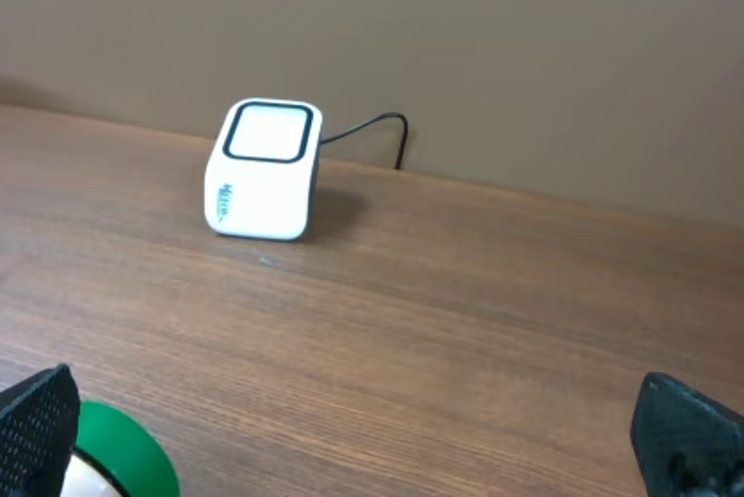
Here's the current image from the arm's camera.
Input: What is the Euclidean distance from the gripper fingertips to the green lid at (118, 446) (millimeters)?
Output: Approximately 177 mm
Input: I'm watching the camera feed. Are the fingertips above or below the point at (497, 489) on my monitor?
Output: Above
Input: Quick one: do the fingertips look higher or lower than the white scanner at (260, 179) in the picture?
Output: Lower
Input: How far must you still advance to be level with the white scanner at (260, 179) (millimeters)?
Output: Approximately 366 mm
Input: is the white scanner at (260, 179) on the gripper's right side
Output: No
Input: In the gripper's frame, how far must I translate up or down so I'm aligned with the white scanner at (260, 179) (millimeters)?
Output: Down by 122 mm
